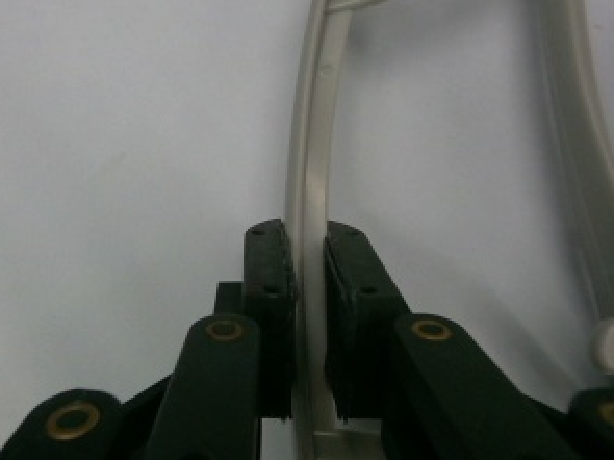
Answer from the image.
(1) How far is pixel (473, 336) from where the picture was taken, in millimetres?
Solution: Roughly 110 millimetres.
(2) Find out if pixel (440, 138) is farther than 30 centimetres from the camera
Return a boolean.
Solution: False
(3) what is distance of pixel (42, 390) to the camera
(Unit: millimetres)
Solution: Roughly 107 millimetres.
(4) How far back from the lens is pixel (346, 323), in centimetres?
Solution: Roughly 8 centimetres.
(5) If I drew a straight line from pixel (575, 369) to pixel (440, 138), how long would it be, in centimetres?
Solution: Roughly 6 centimetres.
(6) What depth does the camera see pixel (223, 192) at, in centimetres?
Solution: Roughly 12 centimetres.
